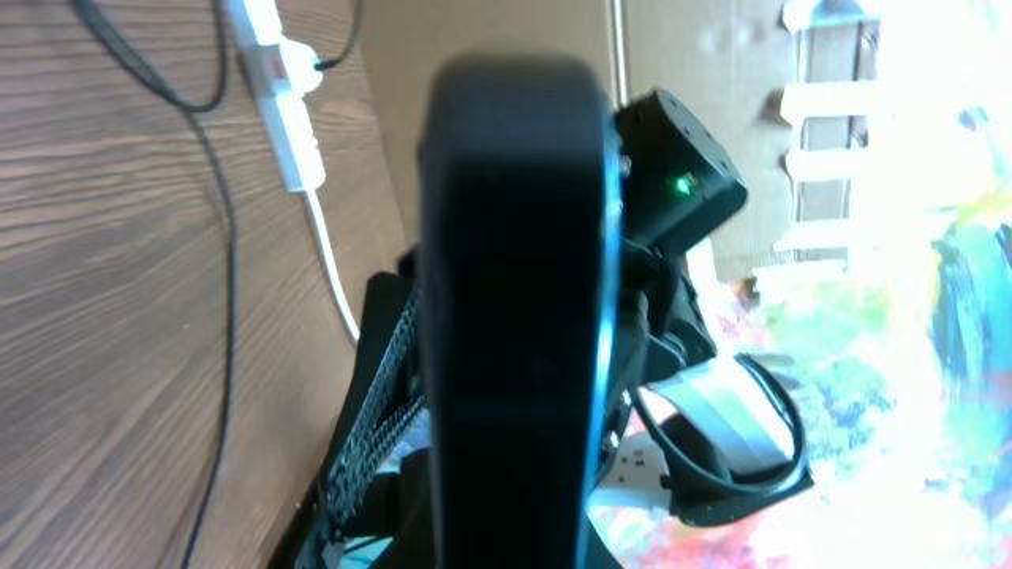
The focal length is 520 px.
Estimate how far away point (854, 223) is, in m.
1.011
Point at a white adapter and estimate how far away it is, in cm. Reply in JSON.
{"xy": [279, 60], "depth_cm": 50.7}
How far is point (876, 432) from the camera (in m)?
1.223
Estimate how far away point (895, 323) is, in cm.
110.2
